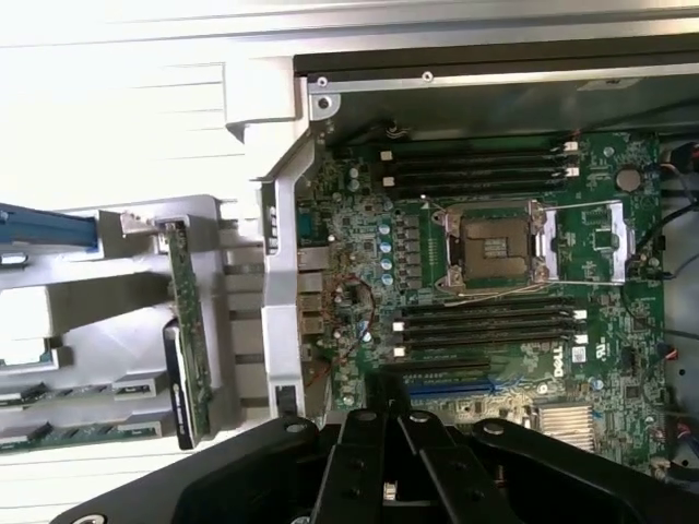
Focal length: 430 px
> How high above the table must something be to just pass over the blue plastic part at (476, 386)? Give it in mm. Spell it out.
Twenty millimetres.
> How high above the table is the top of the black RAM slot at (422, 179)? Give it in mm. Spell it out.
Twenty millimetres.
